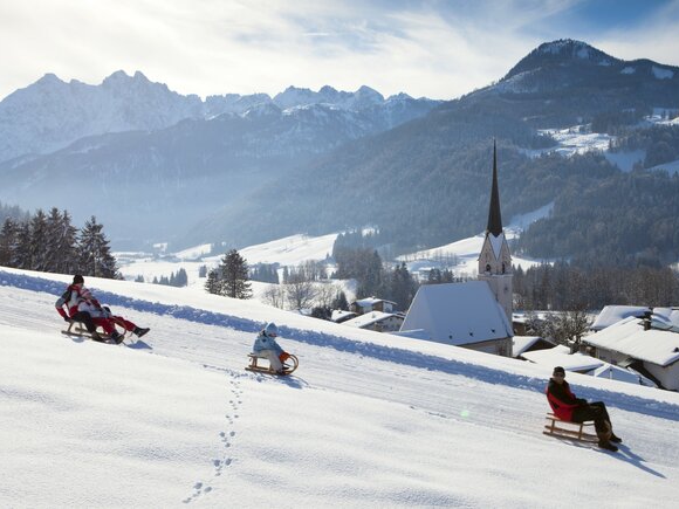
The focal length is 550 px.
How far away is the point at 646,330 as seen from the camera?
155 feet

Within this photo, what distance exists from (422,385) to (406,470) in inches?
257

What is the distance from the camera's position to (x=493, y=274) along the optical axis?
5602cm

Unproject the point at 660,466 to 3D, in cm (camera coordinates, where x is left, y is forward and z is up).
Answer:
(-579, 975, -382)

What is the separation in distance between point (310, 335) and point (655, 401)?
9878mm

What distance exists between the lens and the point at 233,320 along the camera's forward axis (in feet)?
58.0

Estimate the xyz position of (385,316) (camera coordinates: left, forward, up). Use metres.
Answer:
(-6.24, 73.49, -8.38)

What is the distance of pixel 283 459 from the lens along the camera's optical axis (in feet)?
21.8

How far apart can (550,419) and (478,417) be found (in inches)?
57.5

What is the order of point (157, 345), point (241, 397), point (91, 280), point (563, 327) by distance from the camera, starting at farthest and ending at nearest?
1. point (563, 327)
2. point (91, 280)
3. point (157, 345)
4. point (241, 397)

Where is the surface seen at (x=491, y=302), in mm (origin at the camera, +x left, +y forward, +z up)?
(-12693, 45495, -4027)

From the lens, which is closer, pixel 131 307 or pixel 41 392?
pixel 41 392

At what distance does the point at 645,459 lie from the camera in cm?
1007

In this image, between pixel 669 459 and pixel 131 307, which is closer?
pixel 669 459

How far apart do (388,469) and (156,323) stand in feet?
37.5

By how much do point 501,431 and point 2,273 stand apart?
18.3 meters

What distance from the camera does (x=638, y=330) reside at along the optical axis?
4909 centimetres

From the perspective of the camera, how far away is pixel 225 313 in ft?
60.9

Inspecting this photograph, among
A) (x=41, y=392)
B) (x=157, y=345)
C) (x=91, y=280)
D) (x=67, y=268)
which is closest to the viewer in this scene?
(x=41, y=392)

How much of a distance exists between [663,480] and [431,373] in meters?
6.68

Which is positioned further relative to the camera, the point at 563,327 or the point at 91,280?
the point at 563,327

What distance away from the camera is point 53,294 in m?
18.4

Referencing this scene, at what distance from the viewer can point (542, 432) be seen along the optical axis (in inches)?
429
